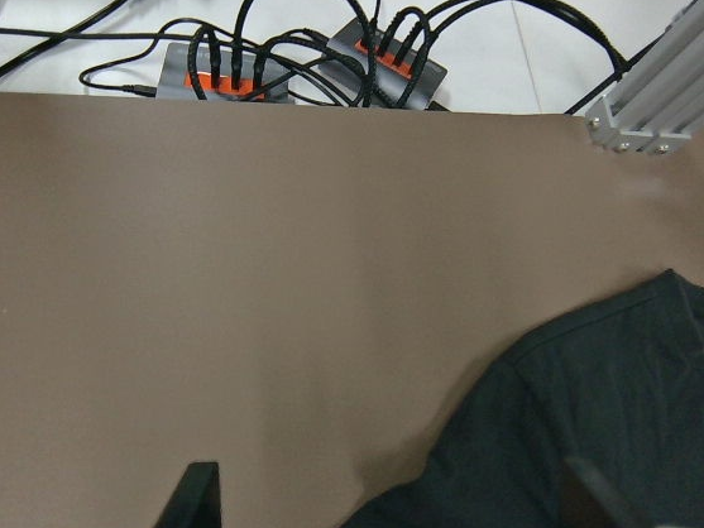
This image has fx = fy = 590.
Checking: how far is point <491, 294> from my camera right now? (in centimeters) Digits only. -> 36.4
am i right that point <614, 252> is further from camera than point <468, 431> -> Yes
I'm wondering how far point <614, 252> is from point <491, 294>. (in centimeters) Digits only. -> 10.4
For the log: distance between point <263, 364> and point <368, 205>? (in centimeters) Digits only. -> 12.1
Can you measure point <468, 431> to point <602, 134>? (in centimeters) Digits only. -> 23.6
